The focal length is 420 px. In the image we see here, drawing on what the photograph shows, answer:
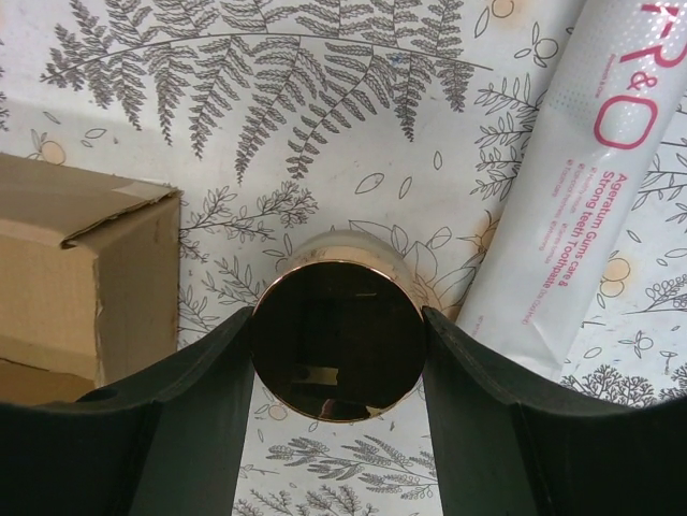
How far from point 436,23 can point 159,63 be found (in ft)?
0.32

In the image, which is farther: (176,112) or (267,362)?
(176,112)

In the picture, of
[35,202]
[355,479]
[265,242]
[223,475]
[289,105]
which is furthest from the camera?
[355,479]

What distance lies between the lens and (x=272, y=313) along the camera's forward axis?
0.13m

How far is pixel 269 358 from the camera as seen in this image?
0.430 ft

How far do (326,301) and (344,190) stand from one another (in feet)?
0.17

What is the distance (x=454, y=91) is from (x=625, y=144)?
0.06 meters

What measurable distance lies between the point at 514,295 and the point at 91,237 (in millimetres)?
141

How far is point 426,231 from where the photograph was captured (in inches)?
6.43

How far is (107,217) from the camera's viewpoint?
128mm

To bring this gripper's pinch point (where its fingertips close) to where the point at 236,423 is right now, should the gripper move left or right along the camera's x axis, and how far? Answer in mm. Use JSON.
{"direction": "left", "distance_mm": 27}

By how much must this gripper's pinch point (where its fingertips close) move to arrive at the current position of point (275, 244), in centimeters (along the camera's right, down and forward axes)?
(-2.7, -2.7, 2.3)

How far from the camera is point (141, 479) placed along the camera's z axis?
0.06 metres

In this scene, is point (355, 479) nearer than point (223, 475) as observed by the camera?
No

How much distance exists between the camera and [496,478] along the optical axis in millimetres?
72

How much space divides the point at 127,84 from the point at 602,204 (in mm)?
170

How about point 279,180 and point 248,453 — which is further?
point 248,453

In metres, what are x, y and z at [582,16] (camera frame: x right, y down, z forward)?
(0.070, -0.072, 0.122)

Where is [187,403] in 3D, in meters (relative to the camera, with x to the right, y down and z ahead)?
(-0.029, 0.026, 0.077)

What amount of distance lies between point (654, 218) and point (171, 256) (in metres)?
0.18

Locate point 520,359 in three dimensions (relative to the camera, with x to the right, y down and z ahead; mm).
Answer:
(72, 40, 172)

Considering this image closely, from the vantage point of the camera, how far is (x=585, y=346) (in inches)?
6.84

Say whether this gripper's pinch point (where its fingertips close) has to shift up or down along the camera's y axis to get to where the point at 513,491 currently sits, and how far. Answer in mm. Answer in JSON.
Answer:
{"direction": "down", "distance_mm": 17}

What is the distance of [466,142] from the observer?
0.490 ft

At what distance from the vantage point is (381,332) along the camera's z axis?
12.7 cm

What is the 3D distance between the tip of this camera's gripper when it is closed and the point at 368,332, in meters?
0.02

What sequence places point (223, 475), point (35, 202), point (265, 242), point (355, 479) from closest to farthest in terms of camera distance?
point (223, 475)
point (35, 202)
point (265, 242)
point (355, 479)
